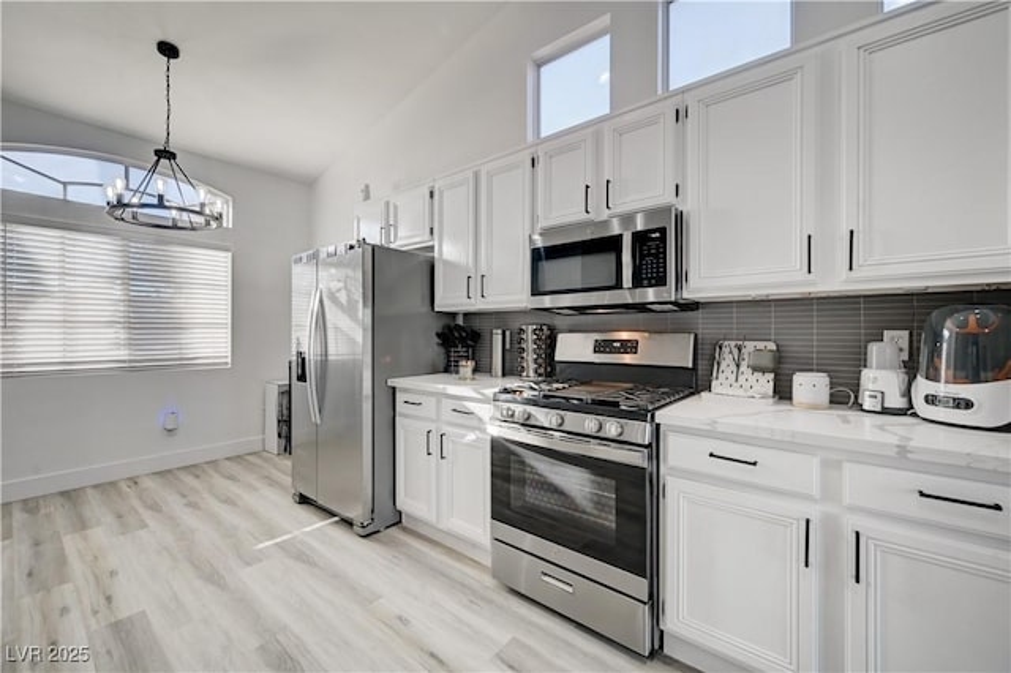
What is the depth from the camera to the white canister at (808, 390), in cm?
169.9
